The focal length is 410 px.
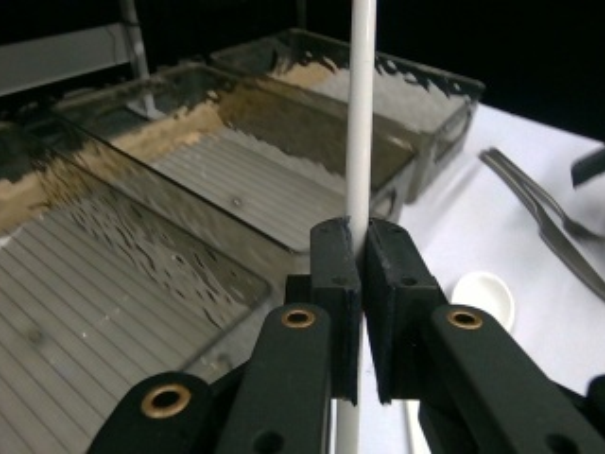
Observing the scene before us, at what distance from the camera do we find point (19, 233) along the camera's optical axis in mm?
329

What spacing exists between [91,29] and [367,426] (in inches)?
65.54

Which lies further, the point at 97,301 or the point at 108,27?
the point at 108,27

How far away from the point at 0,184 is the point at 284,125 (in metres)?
0.237

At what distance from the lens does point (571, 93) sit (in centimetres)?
71.7

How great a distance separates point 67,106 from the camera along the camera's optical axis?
1.128 ft

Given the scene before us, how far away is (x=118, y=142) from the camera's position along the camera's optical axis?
393mm

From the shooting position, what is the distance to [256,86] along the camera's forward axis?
15.64 inches

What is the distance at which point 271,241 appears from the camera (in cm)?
23.4

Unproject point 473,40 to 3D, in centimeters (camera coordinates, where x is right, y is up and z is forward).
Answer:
(34.6, 37.6, 81.1)

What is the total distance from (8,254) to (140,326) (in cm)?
12.8

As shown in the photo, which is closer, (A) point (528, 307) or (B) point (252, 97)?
(A) point (528, 307)

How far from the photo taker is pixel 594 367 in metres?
0.268

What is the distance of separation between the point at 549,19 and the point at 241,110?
617 mm

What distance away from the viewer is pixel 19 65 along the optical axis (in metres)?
1.405

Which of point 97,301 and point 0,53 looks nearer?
point 97,301

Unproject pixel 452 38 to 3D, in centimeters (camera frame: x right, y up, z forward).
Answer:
(31.5, 39.4, 84.4)
